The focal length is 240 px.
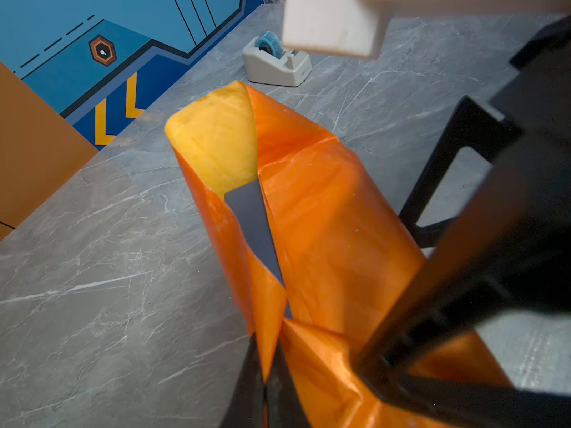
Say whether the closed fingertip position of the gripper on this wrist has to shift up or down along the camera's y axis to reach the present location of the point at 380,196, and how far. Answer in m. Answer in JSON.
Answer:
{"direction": "up", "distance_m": 0.058}

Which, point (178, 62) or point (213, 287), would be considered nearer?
point (213, 287)

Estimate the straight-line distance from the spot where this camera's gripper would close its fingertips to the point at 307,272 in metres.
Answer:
0.04

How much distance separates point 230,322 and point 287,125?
18.6 centimetres

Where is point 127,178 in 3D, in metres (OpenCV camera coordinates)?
(-0.269, -0.056, 0.387)

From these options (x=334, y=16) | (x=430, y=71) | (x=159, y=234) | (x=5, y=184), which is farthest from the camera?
(x=5, y=184)

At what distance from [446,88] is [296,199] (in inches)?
12.21

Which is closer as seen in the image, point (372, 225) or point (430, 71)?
point (372, 225)

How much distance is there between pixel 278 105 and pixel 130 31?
51.9 centimetres

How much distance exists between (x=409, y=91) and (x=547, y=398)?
353 mm

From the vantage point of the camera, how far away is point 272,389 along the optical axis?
6.9 cm

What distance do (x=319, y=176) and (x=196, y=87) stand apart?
467mm

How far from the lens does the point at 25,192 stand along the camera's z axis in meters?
0.41

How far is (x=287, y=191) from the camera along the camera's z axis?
0.433ft

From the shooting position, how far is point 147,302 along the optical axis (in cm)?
26.4

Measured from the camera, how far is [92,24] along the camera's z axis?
399mm

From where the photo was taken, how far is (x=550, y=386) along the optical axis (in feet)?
0.56

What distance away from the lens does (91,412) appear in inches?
8.65

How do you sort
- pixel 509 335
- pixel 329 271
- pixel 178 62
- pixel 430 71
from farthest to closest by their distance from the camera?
pixel 178 62, pixel 430 71, pixel 509 335, pixel 329 271

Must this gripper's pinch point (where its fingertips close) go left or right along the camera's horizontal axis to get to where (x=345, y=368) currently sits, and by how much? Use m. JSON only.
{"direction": "right", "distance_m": 0.030}

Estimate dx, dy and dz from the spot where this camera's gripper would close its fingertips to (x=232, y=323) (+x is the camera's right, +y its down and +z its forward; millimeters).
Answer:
(-45, 52, 137)

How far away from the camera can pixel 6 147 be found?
368 millimetres

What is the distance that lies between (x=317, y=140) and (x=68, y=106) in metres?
0.52

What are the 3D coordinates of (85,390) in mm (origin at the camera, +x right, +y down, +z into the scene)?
(-204, 168, 231)

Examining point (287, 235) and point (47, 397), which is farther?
point (47, 397)

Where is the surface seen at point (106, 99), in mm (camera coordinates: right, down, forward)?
(-364, -218, 456)

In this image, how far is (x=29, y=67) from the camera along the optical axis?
0.36 m
